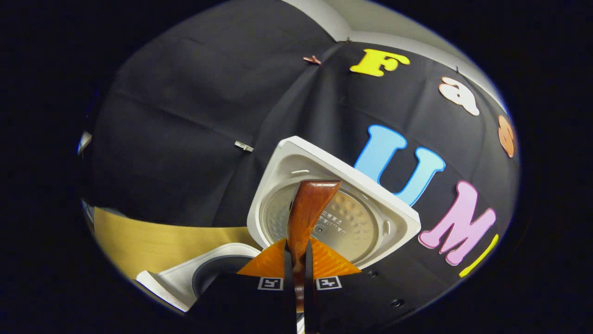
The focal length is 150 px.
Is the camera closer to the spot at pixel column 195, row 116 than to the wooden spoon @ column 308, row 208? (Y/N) N
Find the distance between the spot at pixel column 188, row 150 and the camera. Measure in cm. 60.6 cm
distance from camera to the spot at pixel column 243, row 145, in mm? 668 mm
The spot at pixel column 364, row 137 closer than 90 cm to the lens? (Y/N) Y
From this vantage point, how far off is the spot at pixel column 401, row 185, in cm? 41.9 cm
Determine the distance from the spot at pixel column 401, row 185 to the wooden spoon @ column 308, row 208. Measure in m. 0.482 m
